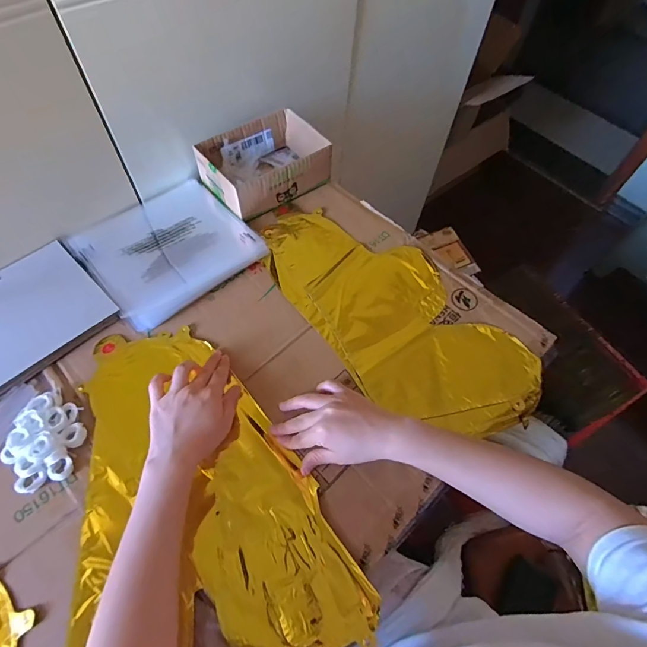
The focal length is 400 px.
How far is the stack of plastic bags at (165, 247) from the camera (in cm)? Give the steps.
Edge pixels: (103, 289), (227, 209)
True span ≈ 22.0 cm
Span in pixels = √((227 − 103)² + (289 − 209)²) = 148 px
Depth = focal length × true span / span in pixels = 400 × 22.0 / 148 = 59.5 cm
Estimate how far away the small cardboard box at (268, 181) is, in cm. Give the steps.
Edge pixels: (208, 189), (326, 138)
True span ≈ 20.7 cm
Span in pixels = √((326 − 208)² + (189 − 138)²) = 129 px
Depth = focal length × true span / span in pixels = 400 × 20.7 / 129 = 64.2 cm
